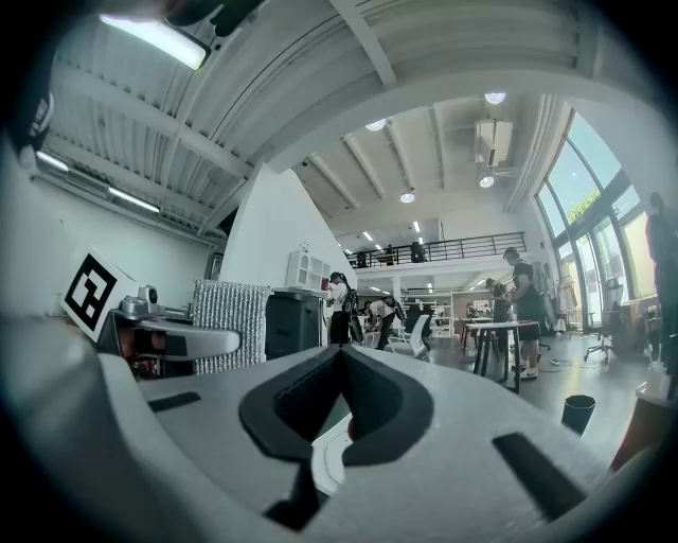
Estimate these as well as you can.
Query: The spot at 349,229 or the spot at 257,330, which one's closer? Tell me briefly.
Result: Going with the spot at 257,330.
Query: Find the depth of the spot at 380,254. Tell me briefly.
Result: Estimated at 6.68 m.
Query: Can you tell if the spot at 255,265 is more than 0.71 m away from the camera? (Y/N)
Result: Y
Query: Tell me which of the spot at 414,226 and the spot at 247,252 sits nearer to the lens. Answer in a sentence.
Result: I'd say the spot at 247,252.
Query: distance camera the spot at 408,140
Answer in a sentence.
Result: The depth is 3.65 m.
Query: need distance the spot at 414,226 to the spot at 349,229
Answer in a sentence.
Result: It comes to 2.76 m.
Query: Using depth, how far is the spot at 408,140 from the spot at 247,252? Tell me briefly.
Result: Somewhere around 5.00 m.
